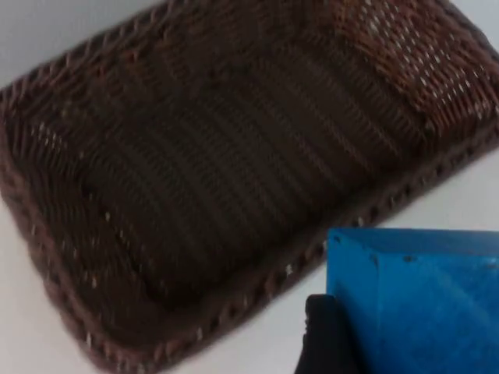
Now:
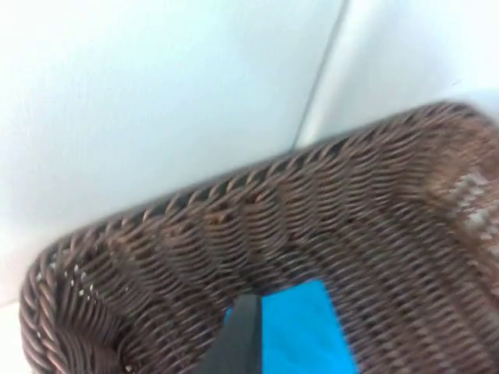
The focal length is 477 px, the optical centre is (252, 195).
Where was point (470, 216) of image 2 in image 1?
[367, 28]
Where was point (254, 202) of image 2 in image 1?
[163, 38]
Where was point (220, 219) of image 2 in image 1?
[135, 57]
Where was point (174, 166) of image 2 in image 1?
[81, 12]
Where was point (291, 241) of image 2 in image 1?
[212, 76]
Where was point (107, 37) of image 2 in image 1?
out of view
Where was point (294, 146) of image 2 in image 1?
out of view
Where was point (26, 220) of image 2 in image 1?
out of view
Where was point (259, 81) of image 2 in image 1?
out of view
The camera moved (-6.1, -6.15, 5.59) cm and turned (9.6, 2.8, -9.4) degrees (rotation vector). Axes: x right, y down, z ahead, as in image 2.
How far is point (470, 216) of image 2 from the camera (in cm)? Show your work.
In image 1: (367, 28)
Lens distortion: small
Corrected for the turn = (367, 28) rotated by (-9.6, -2.8, 9.4) degrees = (357, 132)
Parallax in x = 357 − 470 = -113 px
Pixels from centre = 357 − 252 = 105 px
Depth = (focal length × move right − pixels from centre × move ahead) ÷ parallax = (477 × (-6.1) − 105 × 5.59) ÷ (-113) = (-2909.7 − 586.95) ÷ (-113) = -3496.65 ÷ (-113) = 30.9 cm
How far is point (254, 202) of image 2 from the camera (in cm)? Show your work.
In image 1: (163, 38)
Lens distortion: small
Corrected for the turn = (163, 38) rotated by (-9.6, -2.8, 9.4) degrees = (163, 108)
Parallax in y = 108 − 202 = -94 px
Pixels from centre = 108 − 195 = -87 px
Depth = (focal length × move down − pixels from centre × move ahead) ÷ parallax = (477 × (-6.15) − (-87) × 5.59) ÷ (-94) = (-2933.55 − (-486.33)) ÷ (-94) = -2447.22 ÷ (-94) = 26.0 cm
